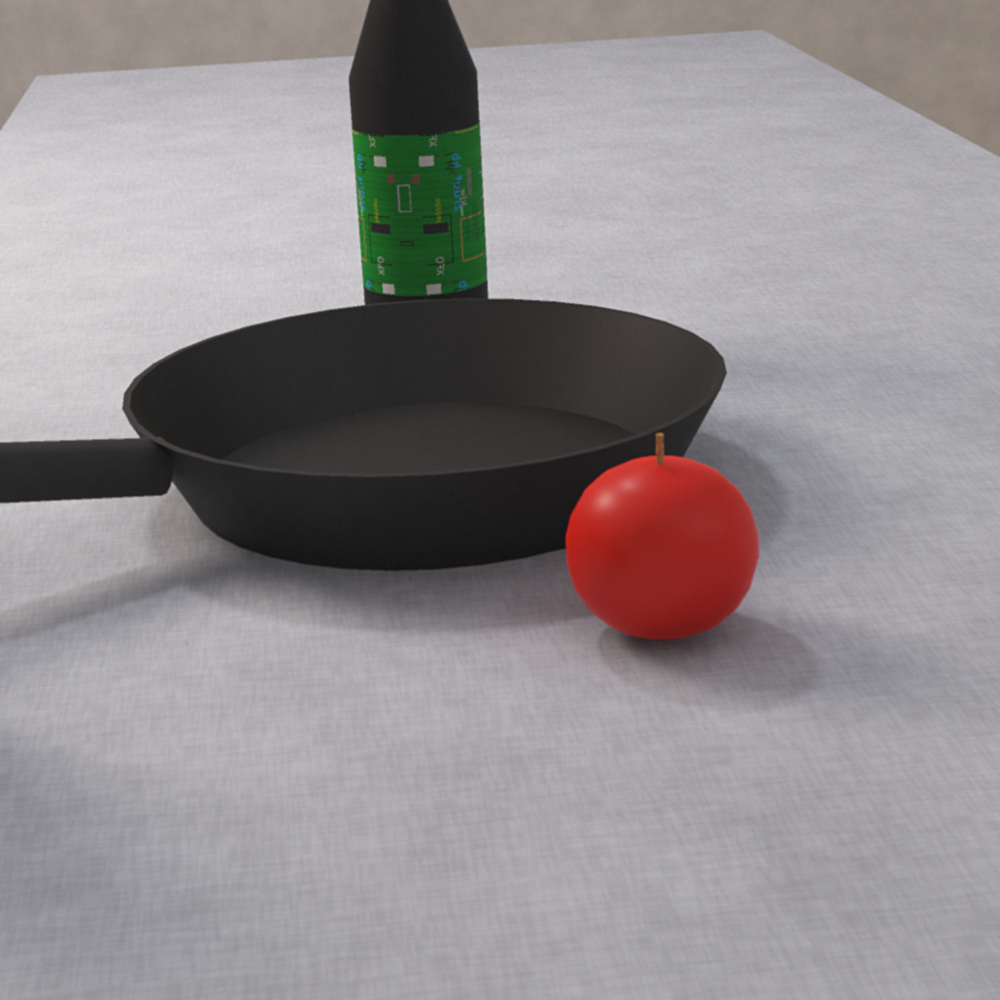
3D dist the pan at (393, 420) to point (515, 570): 17.8 centimetres
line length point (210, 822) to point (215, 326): 53.9 centimetres
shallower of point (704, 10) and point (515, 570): point (515, 570)
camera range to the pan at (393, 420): 90.6 centimetres
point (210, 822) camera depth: 58.1 centimetres
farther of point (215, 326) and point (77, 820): point (215, 326)
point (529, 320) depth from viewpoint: 92.4 centimetres
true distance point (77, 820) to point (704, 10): 291.5 centimetres
